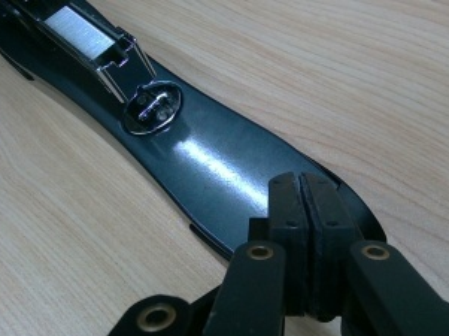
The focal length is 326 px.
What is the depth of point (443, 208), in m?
0.13
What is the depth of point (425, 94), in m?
0.15
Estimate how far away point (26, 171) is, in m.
0.15
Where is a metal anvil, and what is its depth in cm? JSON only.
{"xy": [152, 105], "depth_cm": 14.0}
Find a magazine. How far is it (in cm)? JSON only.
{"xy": [82, 33], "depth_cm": 12.4}
